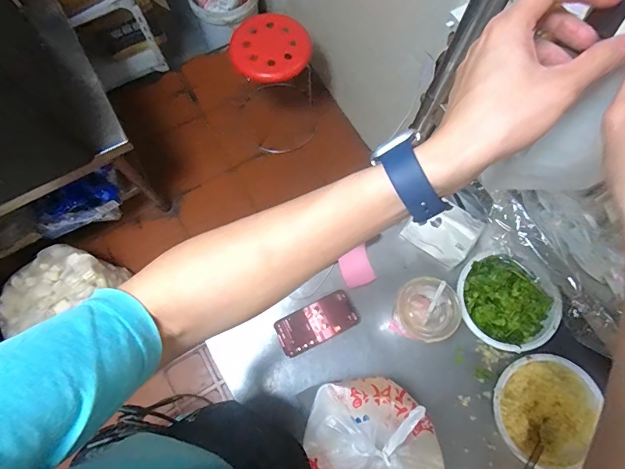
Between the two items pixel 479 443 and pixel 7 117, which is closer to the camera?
pixel 479 443

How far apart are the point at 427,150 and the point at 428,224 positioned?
0.469 m

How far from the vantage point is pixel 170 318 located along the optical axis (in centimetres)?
28.8

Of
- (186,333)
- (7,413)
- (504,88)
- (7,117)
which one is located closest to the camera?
(7,413)

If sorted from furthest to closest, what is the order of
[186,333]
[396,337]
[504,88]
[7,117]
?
[7,117] > [396,337] > [186,333] > [504,88]

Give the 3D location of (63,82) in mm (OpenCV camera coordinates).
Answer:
(-612, -374, 973)

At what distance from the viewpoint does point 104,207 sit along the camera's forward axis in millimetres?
1401

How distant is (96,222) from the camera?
142.2 cm

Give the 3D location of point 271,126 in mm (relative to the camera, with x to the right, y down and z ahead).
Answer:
(-181, -481, 1750)

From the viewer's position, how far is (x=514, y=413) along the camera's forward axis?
59.4 centimetres

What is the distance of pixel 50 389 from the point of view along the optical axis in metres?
0.214

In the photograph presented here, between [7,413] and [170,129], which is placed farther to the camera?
[170,129]

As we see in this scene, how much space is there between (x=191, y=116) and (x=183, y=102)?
7.5 centimetres

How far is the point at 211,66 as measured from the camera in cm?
177.0

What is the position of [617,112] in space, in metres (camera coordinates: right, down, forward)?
(0.167, -0.067, 0.213)

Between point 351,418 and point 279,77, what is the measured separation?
114.9 cm

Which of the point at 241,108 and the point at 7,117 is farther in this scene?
the point at 241,108

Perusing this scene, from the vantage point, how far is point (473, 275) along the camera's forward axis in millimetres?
673

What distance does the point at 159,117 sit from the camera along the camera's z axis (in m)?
1.768

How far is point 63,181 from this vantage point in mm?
1100

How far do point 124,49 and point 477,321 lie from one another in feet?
6.345

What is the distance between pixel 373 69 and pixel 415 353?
1747 mm

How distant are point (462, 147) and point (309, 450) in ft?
1.549
